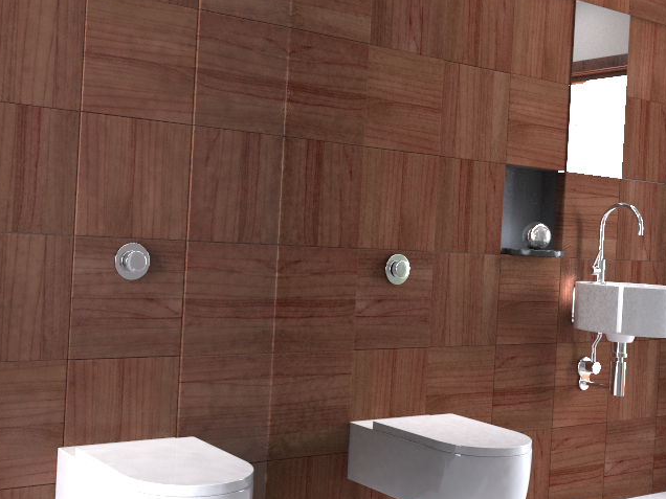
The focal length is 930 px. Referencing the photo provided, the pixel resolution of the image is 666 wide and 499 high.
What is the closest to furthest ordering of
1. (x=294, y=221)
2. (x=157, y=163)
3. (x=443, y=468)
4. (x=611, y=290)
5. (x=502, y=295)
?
(x=611, y=290), (x=502, y=295), (x=443, y=468), (x=157, y=163), (x=294, y=221)

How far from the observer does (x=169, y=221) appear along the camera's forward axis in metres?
2.51

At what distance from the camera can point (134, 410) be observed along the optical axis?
2.48m

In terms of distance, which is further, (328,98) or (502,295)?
(328,98)

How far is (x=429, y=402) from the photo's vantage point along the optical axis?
216 centimetres

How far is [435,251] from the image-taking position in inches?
85.1

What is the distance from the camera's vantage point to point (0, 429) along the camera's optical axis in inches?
89.7

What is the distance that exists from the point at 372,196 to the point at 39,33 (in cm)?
92

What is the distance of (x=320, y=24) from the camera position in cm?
257

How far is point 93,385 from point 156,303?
27cm

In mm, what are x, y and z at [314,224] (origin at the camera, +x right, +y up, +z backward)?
(-51, 70, -2567)

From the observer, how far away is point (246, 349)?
8.74 feet

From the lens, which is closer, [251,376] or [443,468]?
[443,468]

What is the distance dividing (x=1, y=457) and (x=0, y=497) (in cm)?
10

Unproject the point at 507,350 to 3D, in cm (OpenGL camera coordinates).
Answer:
(37, -21, -197)

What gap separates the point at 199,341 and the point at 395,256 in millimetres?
646

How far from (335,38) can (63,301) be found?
1003mm

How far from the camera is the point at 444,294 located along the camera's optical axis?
6.99 ft

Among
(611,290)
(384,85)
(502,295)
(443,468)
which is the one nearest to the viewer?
(611,290)

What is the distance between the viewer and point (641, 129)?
172cm

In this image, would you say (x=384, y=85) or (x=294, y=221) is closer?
(x=384, y=85)

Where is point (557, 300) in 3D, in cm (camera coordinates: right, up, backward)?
(45, -10, -186)

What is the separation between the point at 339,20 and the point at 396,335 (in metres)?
0.87
